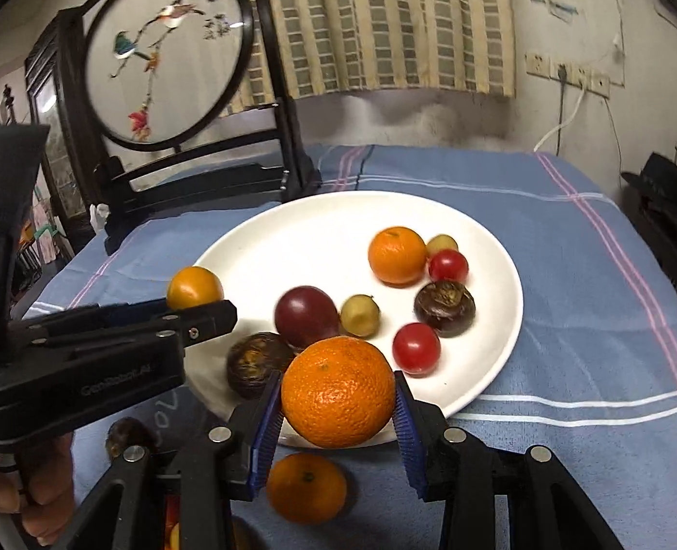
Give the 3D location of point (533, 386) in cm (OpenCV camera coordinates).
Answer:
(12.0, 6.5, 14.4)

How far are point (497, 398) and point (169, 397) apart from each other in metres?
0.216

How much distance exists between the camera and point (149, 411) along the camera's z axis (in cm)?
16.5

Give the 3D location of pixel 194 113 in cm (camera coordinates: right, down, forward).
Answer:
(-18.4, -21.6, 31.5)

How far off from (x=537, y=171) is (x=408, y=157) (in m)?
0.218

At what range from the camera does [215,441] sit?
67 millimetres

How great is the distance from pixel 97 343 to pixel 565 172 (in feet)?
1.889

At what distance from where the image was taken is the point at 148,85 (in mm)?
284

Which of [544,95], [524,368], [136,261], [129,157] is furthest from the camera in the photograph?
[129,157]

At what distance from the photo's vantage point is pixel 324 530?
0.104 m

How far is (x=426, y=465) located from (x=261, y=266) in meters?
0.233

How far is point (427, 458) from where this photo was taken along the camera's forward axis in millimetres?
65

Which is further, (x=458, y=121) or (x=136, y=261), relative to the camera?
(x=458, y=121)

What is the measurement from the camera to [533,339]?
0.170 metres

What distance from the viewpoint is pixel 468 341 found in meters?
0.172

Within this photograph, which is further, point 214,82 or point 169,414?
point 214,82

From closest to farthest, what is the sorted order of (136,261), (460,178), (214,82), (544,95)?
(214,82)
(136,261)
(460,178)
(544,95)

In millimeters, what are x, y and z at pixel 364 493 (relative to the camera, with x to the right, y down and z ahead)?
(13, 107, 118)

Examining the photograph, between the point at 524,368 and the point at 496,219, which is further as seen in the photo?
the point at 496,219

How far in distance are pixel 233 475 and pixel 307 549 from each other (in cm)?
8.9

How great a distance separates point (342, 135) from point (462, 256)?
897mm

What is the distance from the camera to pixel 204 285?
0.154m

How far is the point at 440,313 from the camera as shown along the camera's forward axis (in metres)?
0.172
